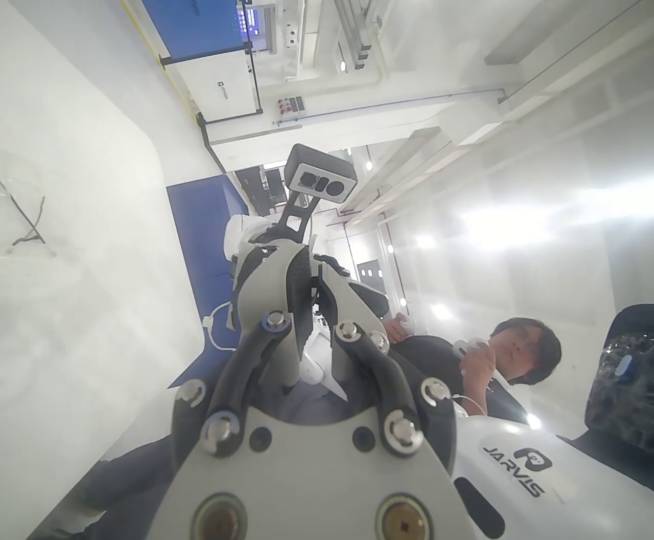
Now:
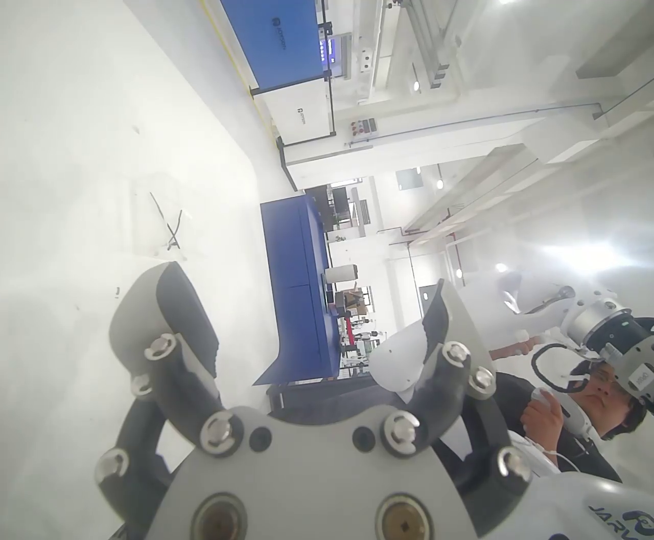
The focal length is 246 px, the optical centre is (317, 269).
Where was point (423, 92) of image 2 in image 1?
[349, 72]
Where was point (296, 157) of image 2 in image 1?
[220, 136]
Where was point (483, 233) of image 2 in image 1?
[408, 211]
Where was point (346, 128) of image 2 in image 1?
[273, 105]
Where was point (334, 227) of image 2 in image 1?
[270, 211]
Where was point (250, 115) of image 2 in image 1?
[162, 88]
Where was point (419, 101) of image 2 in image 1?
[345, 81]
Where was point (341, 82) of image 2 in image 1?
[266, 56]
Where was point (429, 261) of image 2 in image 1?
[364, 239]
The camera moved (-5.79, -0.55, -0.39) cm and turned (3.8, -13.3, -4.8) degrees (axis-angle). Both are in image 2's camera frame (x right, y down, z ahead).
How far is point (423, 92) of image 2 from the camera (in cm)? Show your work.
Same point in image 1: (349, 72)
Lens distortion: too large to triangulate
Depth by eye: about 418.6 cm
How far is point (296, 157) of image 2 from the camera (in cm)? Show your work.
Same point in image 1: (220, 136)
Lens distortion: small
With the camera's turn undone = (220, 136) rotated by (-3.8, 13.3, 4.8) degrees = (293, 158)
Disparity in x = 293 - 296 = -3 px, too small to triangulate
Depth by eye: about 450.2 cm
